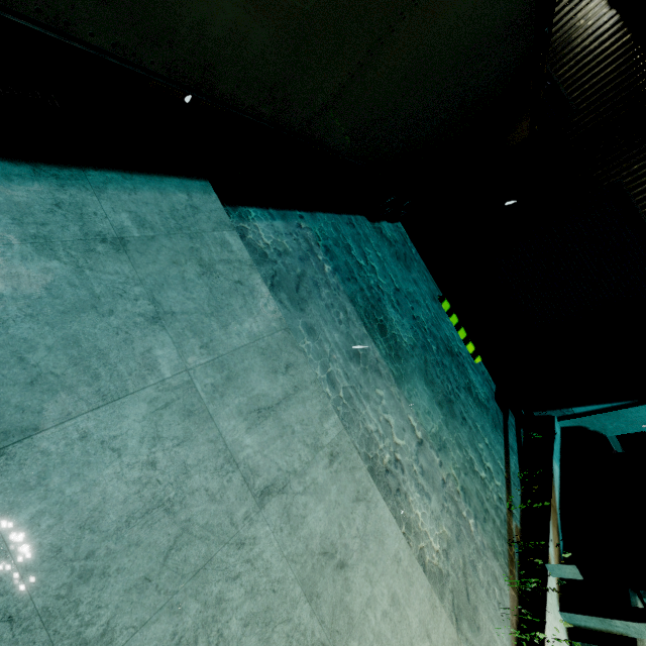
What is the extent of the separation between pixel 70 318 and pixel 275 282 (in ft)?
8.58

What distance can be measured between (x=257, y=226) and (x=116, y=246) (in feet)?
7.98

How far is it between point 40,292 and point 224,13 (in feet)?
7.18

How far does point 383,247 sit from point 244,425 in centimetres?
642

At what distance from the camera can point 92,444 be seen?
6.63ft

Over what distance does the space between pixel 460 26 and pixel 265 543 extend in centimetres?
515

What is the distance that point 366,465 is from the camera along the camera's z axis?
13.9ft

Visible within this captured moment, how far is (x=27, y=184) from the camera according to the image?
2400 mm

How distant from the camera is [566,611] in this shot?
5289mm

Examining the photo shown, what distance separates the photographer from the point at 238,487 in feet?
8.23

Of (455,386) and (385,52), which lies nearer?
(385,52)

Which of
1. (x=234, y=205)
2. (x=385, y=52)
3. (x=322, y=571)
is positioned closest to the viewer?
(x=322, y=571)

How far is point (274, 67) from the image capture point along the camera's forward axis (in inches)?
104

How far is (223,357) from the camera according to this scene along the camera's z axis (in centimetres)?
289

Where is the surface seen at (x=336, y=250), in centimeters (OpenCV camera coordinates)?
(26, -140, 628)

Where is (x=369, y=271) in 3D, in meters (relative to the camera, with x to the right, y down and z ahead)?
(1.01, -1.12, 6.96)

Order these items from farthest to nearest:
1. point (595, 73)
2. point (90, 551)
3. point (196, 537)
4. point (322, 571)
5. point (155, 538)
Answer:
point (595, 73) → point (322, 571) → point (196, 537) → point (155, 538) → point (90, 551)

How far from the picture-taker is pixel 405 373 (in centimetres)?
608

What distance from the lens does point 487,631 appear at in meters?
4.52

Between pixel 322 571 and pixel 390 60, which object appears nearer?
pixel 322 571

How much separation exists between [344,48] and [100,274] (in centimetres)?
280

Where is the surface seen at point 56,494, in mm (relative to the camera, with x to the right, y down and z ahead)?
(-1508, 966, 1824)

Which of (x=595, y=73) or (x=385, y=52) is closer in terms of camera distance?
(x=385, y=52)
